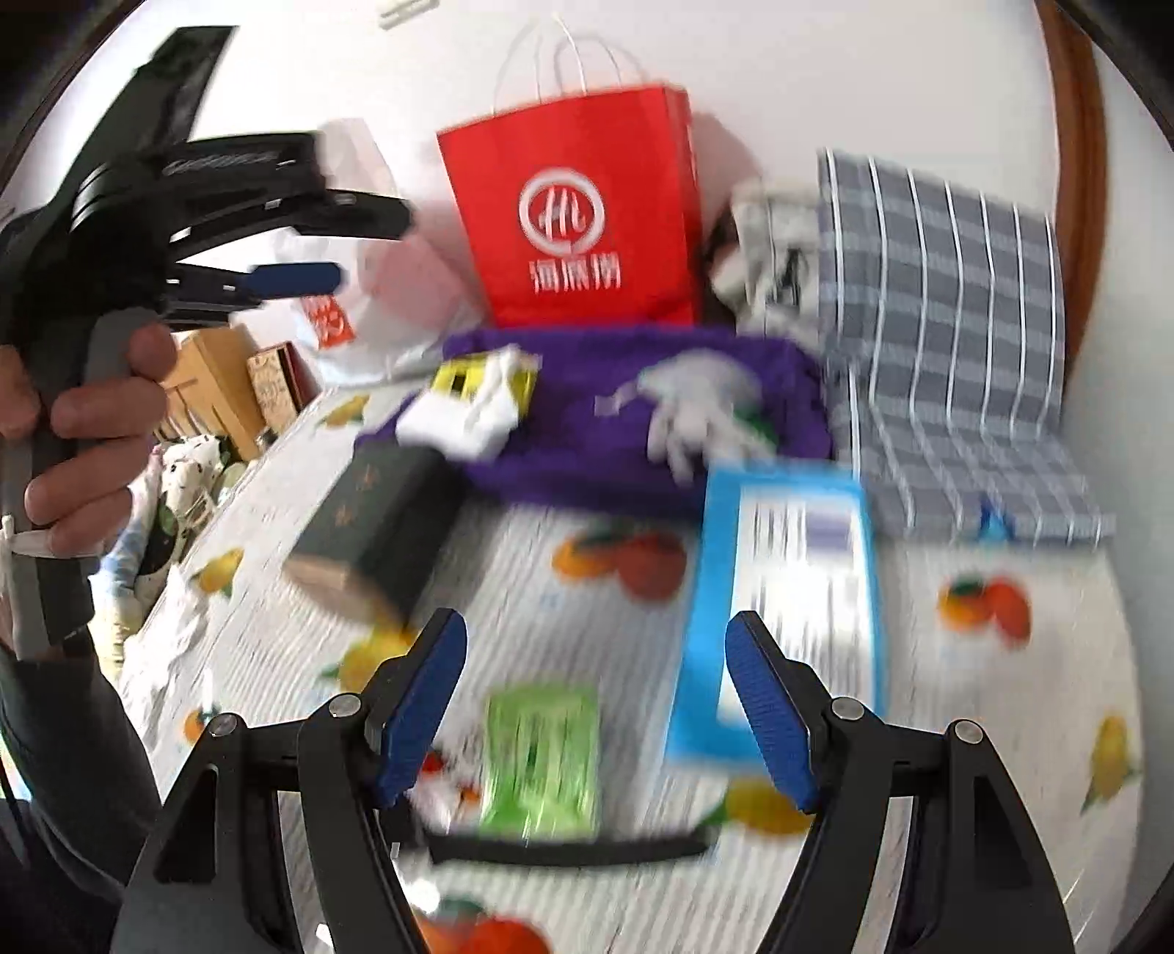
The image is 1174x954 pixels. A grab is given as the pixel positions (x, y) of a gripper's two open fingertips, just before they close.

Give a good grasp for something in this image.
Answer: [[475, 762], [627, 768]]

